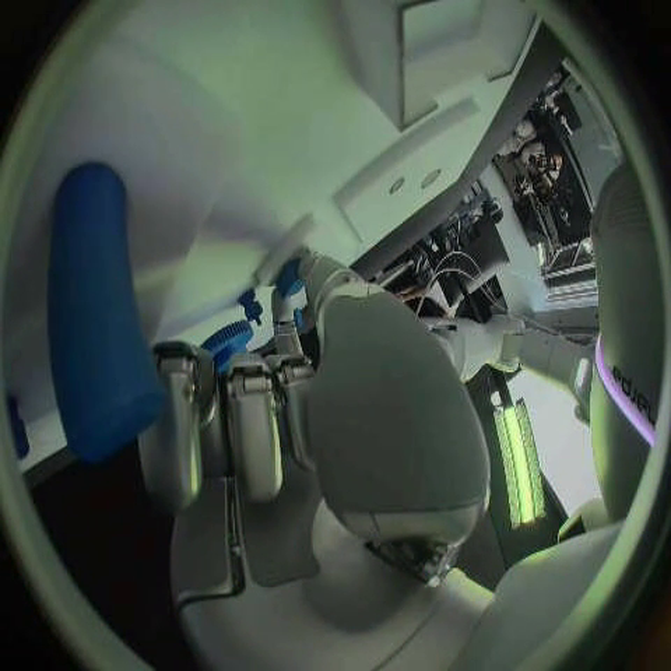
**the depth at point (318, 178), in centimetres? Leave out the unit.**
8.0

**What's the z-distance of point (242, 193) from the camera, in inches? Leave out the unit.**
2.4

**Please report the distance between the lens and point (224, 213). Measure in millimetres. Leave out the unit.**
62

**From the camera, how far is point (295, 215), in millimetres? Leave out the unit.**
96

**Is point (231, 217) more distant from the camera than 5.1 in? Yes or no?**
no

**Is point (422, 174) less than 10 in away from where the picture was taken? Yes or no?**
yes

